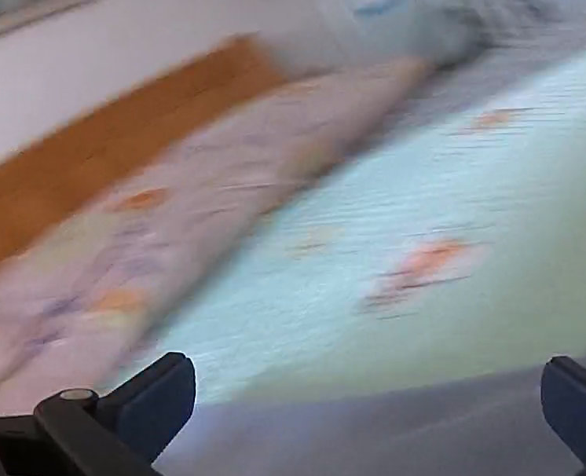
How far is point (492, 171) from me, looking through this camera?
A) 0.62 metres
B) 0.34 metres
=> A) 0.62 metres
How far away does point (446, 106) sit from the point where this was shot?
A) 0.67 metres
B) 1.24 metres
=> B) 1.24 metres
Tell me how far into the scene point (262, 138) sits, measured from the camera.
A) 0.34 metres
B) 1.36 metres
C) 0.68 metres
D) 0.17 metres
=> B) 1.36 metres
